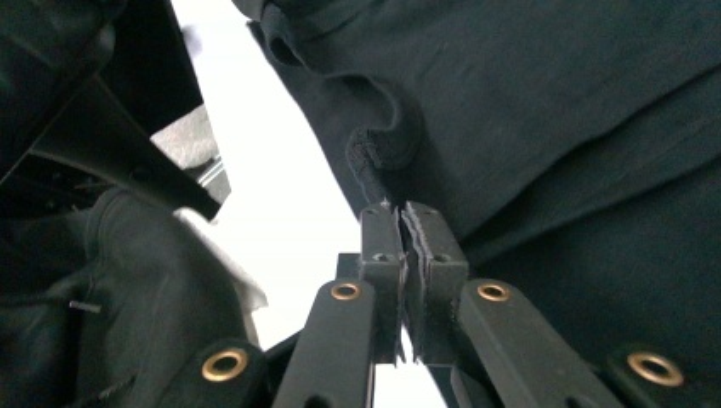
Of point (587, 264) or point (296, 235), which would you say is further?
point (296, 235)

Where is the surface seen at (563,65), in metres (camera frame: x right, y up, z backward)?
(0.088, 0.060, -0.159)

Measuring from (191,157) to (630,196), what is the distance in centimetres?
145.9

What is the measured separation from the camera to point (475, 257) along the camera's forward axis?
5.42 inches

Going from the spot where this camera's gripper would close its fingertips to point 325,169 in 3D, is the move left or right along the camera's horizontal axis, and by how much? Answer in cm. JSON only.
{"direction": "left", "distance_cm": 2.8}

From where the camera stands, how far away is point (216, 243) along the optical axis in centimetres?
31.6

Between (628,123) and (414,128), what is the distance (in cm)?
8.5

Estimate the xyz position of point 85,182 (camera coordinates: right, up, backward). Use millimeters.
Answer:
(-834, 64, -1115)

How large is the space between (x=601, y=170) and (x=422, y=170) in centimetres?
7.2

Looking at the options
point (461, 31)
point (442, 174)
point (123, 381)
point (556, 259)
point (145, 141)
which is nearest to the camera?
point (556, 259)

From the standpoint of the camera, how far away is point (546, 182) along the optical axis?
13.5 cm

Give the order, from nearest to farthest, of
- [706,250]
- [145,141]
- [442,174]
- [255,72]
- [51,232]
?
[706,250], [442,174], [255,72], [51,232], [145,141]

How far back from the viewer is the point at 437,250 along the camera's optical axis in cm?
8.0

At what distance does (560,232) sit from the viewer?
12.2 centimetres

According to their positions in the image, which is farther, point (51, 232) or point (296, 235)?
point (51, 232)

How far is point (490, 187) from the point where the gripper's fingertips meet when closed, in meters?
0.056

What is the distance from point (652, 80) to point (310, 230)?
0.156m

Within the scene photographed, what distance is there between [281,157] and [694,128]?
0.191 meters

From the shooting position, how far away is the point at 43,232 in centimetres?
33.6

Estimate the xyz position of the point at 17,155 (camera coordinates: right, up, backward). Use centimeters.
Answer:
(-32.3, 4.6, -34.7)

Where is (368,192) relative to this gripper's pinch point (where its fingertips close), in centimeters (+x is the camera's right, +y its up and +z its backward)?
(-0.5, 1.1, -5.1)

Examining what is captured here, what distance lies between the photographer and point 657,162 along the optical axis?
11.3 cm

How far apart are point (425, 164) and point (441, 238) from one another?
0.092 metres

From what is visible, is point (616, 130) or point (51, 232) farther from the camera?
point (51, 232)

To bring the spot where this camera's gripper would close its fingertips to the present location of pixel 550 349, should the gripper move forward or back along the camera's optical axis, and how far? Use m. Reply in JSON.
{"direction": "back", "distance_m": 0.059}

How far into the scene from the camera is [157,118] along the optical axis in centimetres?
125.1

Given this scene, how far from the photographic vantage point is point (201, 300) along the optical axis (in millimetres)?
255
